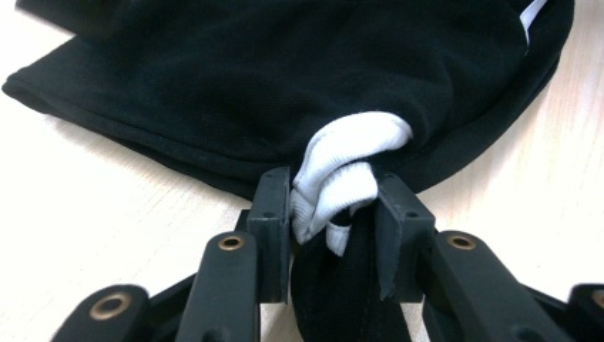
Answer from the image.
which of the spot at pixel [174, 146] and the spot at pixel [326, 275] does the camera see from farther away
Answer:
The spot at pixel [174, 146].
Give me the range from the camera to the spot at pixel [363, 204]. Give it in cm.
Answer:
10.1 cm.
Give me the depth of the spot at pixel [2, 230]. Give it in cm.
Answer:
11.6 cm.
I'm trying to tell which is farther from the camera, the spot at pixel [161, 227] or the spot at pixel [214, 94].
Answer:
The spot at pixel [214, 94].
